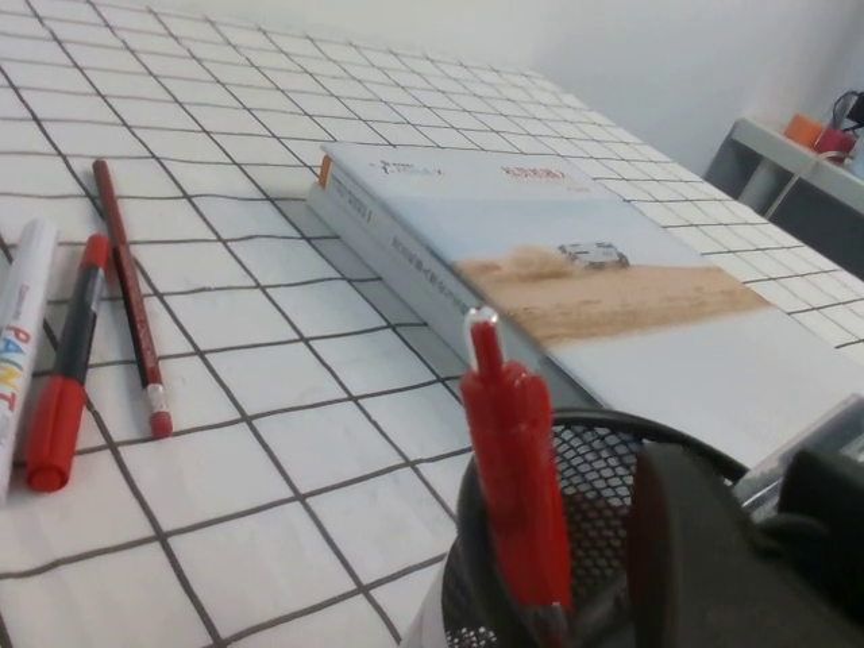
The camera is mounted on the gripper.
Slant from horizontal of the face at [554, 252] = 1 deg
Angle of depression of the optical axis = 29 deg
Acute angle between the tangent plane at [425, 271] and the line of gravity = 1 deg
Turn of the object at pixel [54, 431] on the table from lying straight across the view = 78 deg
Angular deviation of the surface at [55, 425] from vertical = 85 deg
